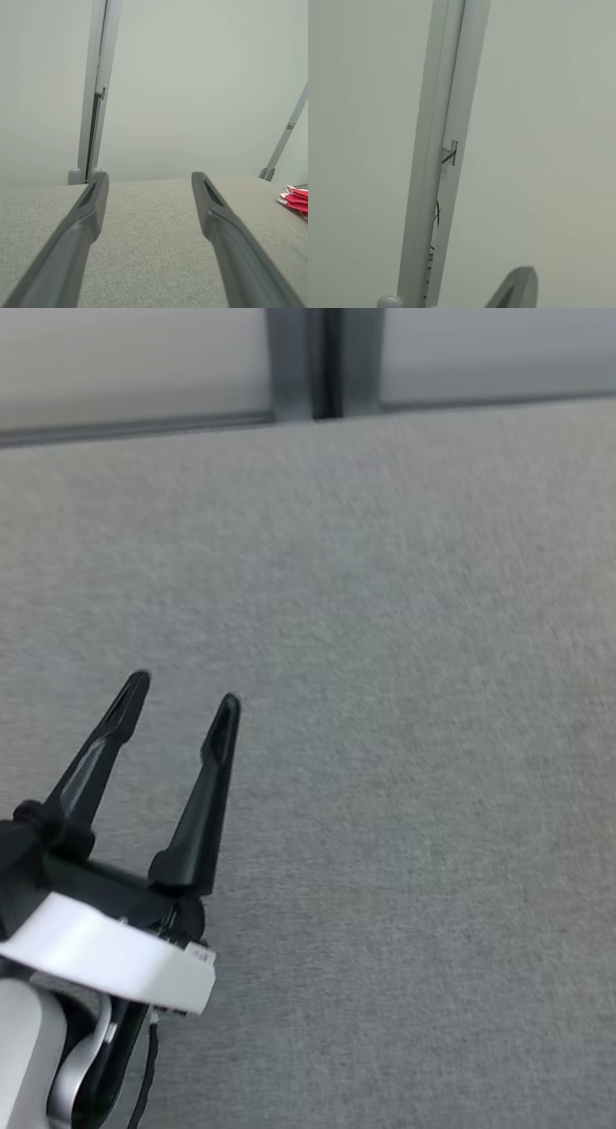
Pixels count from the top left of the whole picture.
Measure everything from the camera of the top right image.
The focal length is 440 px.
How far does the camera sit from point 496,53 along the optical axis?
61.1 cm

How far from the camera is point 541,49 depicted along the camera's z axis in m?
0.59

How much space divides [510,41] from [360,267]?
398mm

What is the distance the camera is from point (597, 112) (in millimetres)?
575

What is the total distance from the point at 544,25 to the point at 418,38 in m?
0.16

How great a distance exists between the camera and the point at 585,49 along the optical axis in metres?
0.57

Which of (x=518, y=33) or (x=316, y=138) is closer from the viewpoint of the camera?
(x=518, y=33)

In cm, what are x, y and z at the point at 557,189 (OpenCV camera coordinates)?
(12.6, 4.6, 60.6)

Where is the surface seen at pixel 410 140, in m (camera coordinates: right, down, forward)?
(-0.065, -0.016, 0.666)

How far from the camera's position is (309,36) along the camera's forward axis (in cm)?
68.5

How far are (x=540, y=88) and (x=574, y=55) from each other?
0.06 meters

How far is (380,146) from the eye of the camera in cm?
68.0

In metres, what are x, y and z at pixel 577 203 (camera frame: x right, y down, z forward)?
(0.152, 0.064, 0.599)

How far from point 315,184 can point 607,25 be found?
45.9 cm

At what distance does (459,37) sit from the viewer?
0.63 m

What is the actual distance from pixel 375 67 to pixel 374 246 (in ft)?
0.82

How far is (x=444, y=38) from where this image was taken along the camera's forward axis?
63.3cm

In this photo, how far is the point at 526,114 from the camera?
1.994 ft

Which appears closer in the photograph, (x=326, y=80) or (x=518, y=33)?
(x=518, y=33)

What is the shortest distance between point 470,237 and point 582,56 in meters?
0.30
